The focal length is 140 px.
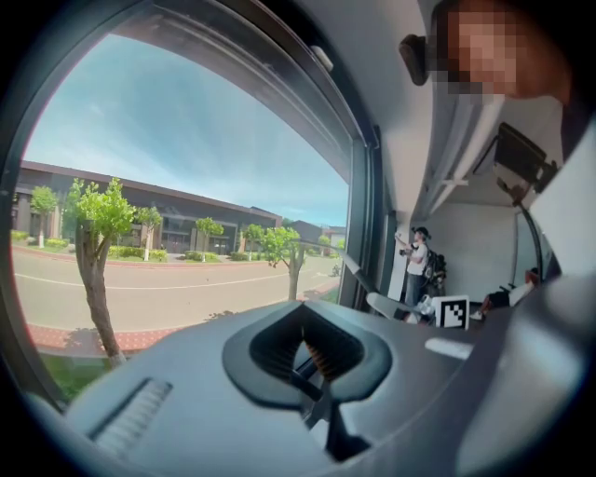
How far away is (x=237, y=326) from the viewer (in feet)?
0.221

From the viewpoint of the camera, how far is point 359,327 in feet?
0.221

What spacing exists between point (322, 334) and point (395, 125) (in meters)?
0.735

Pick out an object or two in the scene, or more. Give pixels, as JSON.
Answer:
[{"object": "person", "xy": [413, 266]}]

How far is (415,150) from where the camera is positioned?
0.522 metres

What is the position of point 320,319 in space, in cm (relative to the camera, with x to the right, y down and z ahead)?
(1.4, 5.3, 8.3)

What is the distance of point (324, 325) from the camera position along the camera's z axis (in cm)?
8.0

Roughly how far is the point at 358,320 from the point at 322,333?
25 millimetres

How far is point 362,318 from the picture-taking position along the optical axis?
7.7 centimetres

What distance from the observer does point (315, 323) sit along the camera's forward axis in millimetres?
88

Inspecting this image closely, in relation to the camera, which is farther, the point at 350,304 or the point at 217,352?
the point at 350,304

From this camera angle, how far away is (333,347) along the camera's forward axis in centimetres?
7.3

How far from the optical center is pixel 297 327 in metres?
0.094

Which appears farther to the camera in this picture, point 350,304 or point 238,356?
point 350,304

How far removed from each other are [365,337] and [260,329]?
55 millimetres

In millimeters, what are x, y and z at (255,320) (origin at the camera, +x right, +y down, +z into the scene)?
(-26, 50, 76)

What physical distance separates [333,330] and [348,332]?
0.035ft
